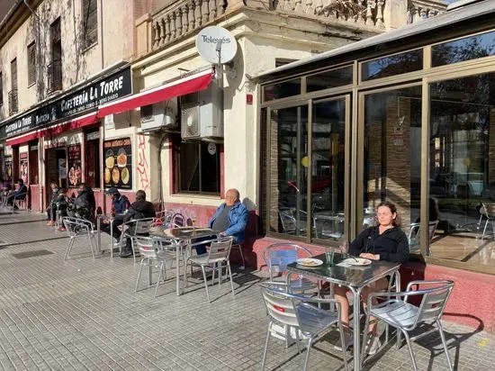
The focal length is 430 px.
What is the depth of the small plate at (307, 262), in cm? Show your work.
Edge pixels: (296, 262), (323, 262)
True size ≈ 25.0 cm
Apparent size = 323 − 296 = 27 px
Distance = focal length × true size ÷ apparent size = 430 × 25.0 ÷ 27 = 398.1 cm
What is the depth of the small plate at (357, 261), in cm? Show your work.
Edge pixels: (342, 261), (371, 262)
True size ≈ 26.2 cm
Apparent size = √((371 − 342)² + (262 − 261)²) = 29 px
Distance = focal length × true size ÷ apparent size = 430 × 26.2 ÷ 29 = 388.5 cm
